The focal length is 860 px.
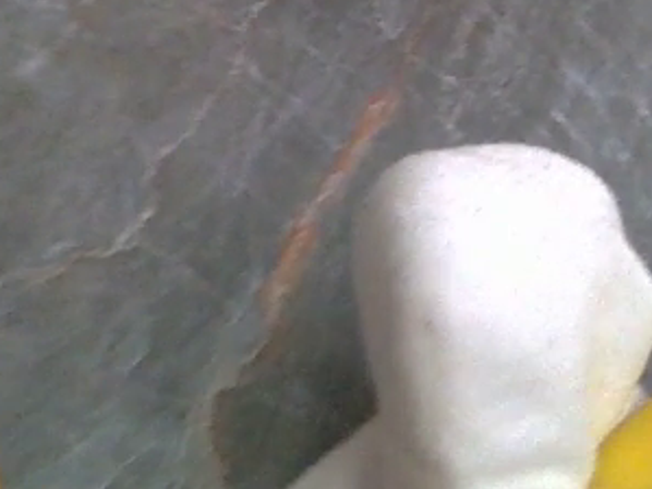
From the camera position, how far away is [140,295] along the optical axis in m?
0.15

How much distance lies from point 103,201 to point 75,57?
0.080 feet

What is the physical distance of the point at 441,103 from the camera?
0.19 m

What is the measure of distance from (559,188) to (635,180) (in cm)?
11.0

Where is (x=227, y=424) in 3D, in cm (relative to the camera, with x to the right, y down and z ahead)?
(-1.7, 3.2, 15.9)

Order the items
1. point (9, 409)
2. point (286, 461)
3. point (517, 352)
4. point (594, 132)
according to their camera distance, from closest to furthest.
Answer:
point (517, 352), point (9, 409), point (286, 461), point (594, 132)

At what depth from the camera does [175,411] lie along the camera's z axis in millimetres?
153

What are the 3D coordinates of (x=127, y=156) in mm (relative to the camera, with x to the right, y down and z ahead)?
(-34, -15, 150)

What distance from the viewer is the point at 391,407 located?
0.407ft

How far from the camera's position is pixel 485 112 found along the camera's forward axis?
0.643 feet

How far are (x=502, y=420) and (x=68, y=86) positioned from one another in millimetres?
87

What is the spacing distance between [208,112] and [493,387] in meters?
0.07

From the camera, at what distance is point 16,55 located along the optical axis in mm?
140

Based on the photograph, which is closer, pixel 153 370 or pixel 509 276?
pixel 509 276

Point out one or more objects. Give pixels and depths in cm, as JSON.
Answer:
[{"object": "white sock", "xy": [487, 332], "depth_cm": 11.8}]

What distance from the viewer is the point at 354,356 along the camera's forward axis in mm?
174

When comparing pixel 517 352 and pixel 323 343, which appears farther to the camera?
pixel 323 343

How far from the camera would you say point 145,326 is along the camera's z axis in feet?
0.49
